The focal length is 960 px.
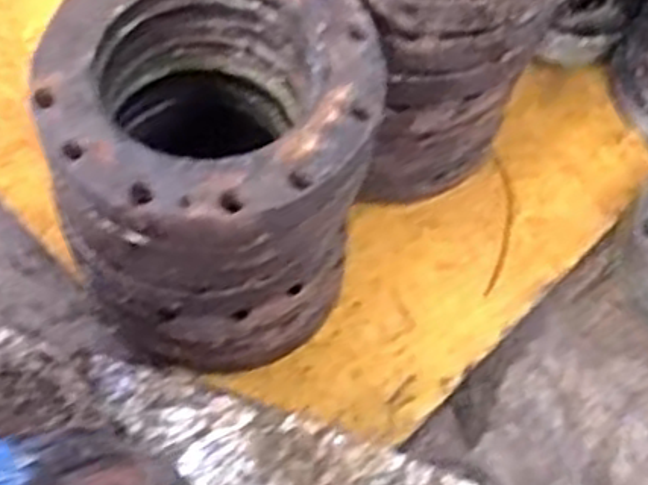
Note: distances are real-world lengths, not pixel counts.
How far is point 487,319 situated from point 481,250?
0.197ft

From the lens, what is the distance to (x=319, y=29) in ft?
1.84

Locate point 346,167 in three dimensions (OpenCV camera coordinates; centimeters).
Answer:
(1.2, -4.1, 53.3)

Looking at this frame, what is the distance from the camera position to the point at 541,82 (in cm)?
88.7

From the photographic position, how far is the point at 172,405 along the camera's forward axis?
69.7 centimetres

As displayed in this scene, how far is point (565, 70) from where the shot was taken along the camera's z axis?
89.4cm

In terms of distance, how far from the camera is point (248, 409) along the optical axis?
27.43 inches

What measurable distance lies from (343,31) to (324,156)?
94mm

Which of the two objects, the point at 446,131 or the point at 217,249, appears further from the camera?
the point at 446,131

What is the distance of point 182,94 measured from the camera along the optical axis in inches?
27.11

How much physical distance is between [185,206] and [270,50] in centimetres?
16.6

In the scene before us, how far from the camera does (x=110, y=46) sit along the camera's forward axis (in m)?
0.56

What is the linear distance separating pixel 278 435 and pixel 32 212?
28.6 cm

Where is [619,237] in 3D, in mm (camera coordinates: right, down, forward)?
(236, -5, 816)

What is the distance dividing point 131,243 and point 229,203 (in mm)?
71

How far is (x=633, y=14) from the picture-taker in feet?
2.79

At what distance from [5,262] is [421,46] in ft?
1.26

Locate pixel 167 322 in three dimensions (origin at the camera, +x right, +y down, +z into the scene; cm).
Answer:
(-10.4, 5.3, 63.3)

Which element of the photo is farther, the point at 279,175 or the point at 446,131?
the point at 446,131

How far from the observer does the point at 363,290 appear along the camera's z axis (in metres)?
0.78
